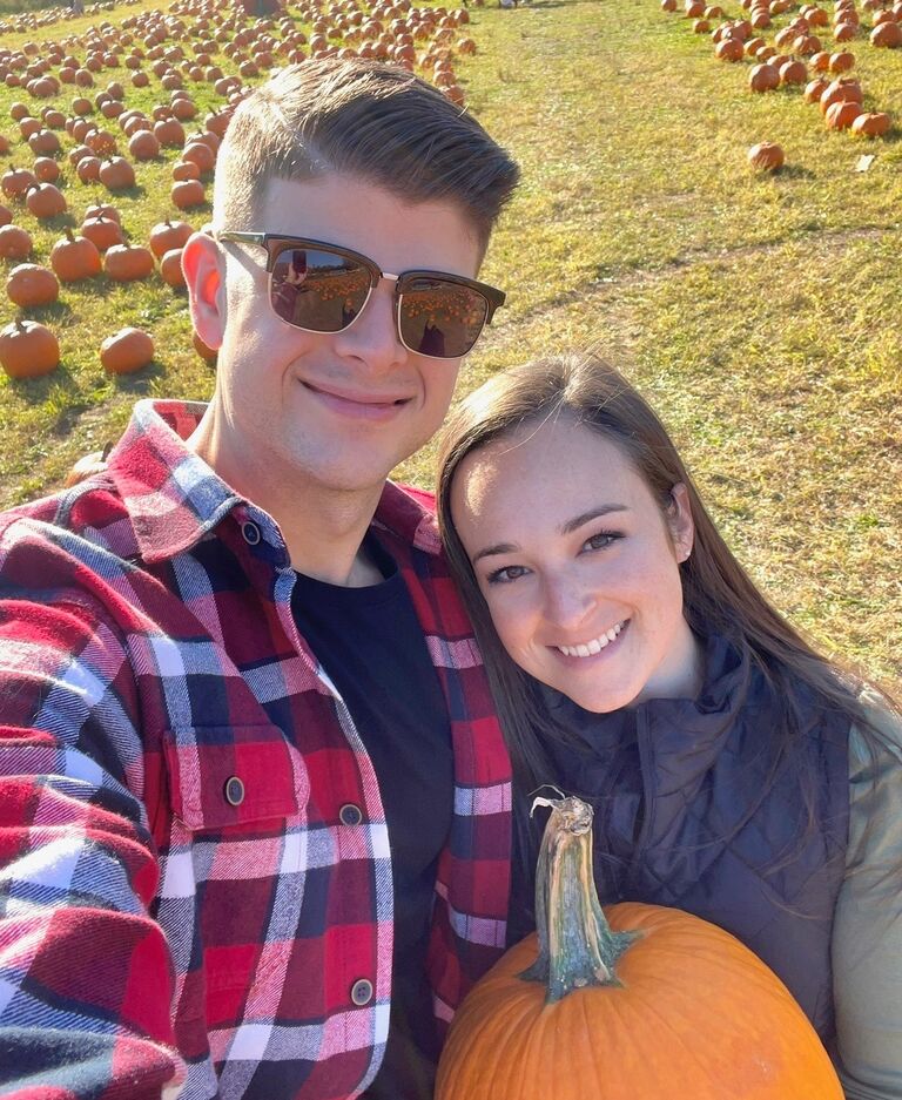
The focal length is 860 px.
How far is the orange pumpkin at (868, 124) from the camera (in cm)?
832.8
